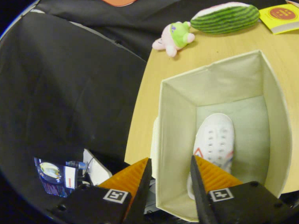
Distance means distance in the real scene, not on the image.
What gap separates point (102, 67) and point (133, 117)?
527 mm

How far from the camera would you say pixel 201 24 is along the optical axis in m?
0.334

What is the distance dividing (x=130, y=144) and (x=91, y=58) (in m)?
0.694

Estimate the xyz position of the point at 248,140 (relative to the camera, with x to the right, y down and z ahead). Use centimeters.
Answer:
(20.2, 7.1, 20.0)

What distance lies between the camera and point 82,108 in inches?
32.79

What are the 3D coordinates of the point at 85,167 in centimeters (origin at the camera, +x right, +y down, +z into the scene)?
(-52.1, 49.2, 81.2)

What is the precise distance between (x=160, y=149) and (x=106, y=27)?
873 mm

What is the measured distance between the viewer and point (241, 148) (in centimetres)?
20.6

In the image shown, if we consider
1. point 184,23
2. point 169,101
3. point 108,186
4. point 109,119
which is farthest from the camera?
point 109,119

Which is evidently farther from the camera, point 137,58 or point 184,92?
point 137,58

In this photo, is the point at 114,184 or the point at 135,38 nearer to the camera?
the point at 114,184

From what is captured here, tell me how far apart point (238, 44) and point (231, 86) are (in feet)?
0.912

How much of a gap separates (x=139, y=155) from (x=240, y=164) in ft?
1.157

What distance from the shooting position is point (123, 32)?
2.168 ft

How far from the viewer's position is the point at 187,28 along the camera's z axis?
1.284 feet

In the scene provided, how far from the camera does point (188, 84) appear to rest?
227 mm

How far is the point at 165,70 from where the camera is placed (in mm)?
530

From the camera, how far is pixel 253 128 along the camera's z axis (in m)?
0.199

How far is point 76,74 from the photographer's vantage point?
2.382 feet

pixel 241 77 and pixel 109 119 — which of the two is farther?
pixel 109 119

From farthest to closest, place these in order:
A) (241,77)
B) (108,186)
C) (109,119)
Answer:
(109,119) > (241,77) > (108,186)

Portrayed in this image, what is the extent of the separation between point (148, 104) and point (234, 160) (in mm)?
395

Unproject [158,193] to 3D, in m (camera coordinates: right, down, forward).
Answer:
(0.008, 0.154, 0.167)
